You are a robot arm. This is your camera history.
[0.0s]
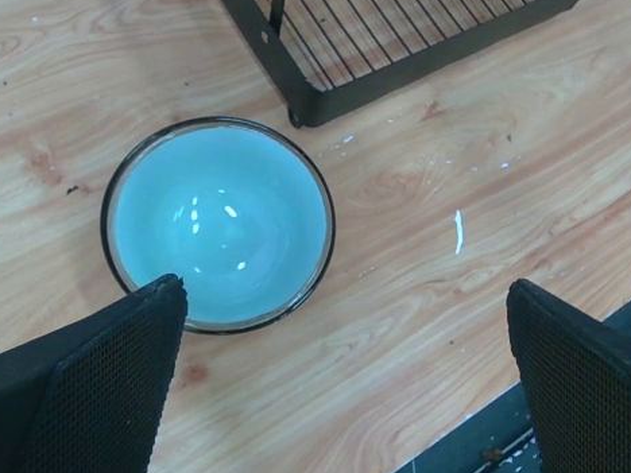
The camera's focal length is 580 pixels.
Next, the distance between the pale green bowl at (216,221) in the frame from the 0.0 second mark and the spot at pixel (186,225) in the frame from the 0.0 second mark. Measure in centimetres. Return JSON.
{"answer_cm": 1.8}
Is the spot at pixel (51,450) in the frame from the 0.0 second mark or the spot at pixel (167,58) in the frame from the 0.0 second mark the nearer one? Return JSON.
{"answer": "spot at pixel (51,450) in the frame from the 0.0 second mark"}
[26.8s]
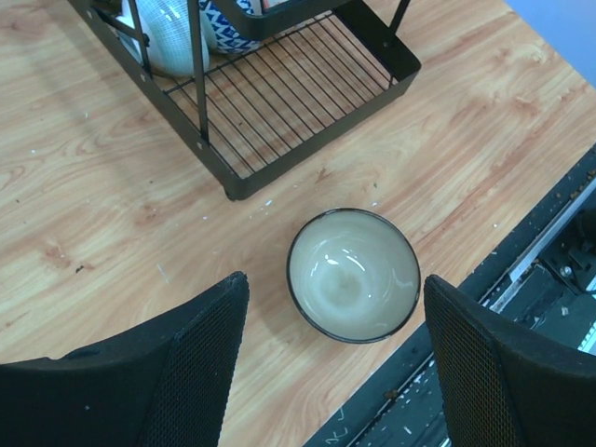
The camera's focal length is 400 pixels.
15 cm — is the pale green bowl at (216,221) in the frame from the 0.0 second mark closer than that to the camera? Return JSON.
{"answer": false}
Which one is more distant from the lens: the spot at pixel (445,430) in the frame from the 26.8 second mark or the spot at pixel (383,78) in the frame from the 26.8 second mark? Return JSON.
{"answer": "spot at pixel (383,78) in the frame from the 26.8 second mark"}
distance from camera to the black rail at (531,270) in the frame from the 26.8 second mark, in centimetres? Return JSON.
{"answer_cm": 48.1}
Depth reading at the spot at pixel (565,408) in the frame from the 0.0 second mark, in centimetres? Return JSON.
{"answer_cm": 10.8}
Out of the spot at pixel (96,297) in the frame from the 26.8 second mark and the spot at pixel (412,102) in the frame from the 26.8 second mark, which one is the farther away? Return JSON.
{"answer": "spot at pixel (412,102) in the frame from the 26.8 second mark"}
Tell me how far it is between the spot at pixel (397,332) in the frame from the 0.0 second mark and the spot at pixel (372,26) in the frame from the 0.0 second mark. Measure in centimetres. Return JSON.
{"answer_cm": 24.9}
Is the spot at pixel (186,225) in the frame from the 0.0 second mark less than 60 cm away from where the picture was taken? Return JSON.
{"answer": true}
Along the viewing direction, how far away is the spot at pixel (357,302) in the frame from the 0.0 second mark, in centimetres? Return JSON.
{"answer_cm": 39.8}
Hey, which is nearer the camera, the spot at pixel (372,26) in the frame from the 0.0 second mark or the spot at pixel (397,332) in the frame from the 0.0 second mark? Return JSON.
{"answer": "spot at pixel (397,332) in the frame from the 0.0 second mark"}
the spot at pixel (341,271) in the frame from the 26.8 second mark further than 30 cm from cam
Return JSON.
{"answer": true}
